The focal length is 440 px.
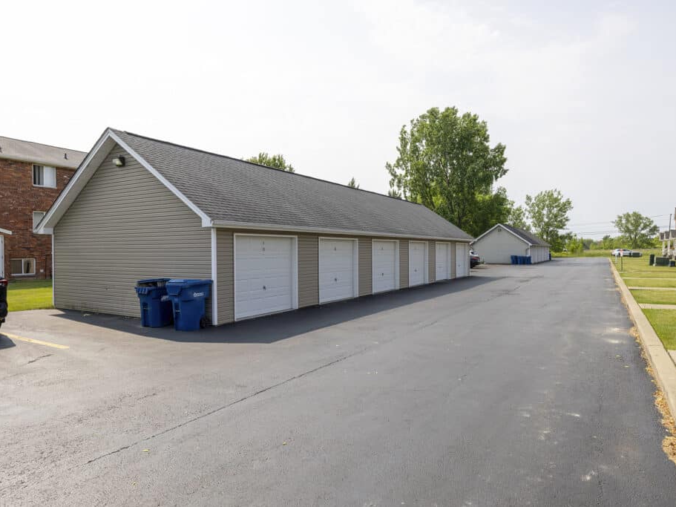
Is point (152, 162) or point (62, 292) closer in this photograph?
point (152, 162)

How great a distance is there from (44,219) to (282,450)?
14.1 m

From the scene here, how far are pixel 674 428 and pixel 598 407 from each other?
2.65 feet

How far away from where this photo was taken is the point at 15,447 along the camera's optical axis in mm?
4495

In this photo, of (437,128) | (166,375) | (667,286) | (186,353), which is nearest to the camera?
(166,375)

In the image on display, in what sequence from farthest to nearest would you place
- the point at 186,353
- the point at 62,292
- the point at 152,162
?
the point at 62,292
the point at 152,162
the point at 186,353

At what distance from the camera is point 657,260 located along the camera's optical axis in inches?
1509

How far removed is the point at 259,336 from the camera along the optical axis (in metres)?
9.81

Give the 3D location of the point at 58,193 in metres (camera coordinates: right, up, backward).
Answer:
(-17.50, 3.77, -28.21)

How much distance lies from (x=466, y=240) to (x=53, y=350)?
25444 mm

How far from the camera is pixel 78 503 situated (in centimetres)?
344

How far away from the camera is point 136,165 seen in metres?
12.6

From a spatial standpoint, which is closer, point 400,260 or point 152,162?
point 152,162

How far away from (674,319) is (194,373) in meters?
10.7

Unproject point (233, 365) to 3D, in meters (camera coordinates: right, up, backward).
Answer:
(-1.74, -1.87, -7.41)

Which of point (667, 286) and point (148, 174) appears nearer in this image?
point (148, 174)

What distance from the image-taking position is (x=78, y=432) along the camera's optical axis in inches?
190

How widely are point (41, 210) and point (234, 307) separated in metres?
22.1

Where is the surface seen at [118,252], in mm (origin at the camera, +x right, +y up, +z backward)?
(-6511, 24, -13308)

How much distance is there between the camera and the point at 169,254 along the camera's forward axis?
12.0 metres

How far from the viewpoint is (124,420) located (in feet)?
16.8

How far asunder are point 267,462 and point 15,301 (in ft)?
53.3

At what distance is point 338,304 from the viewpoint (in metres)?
15.3
